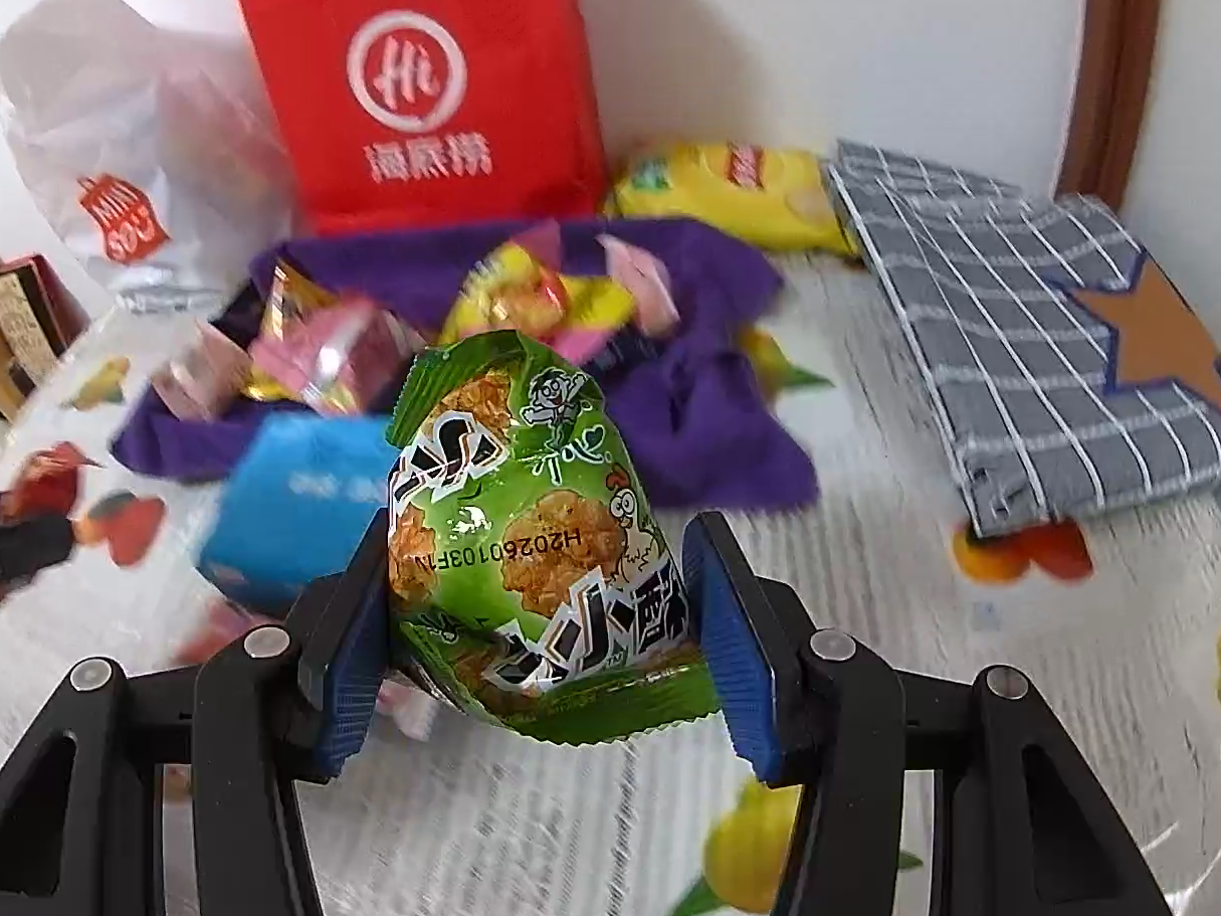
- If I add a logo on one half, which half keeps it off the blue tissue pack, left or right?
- right
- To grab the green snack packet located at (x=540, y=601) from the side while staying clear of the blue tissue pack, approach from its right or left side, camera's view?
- right
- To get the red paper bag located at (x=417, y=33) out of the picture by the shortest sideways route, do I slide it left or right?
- left
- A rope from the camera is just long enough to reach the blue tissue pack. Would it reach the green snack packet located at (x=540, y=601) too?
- yes
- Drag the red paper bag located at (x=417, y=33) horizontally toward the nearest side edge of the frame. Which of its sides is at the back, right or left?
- right
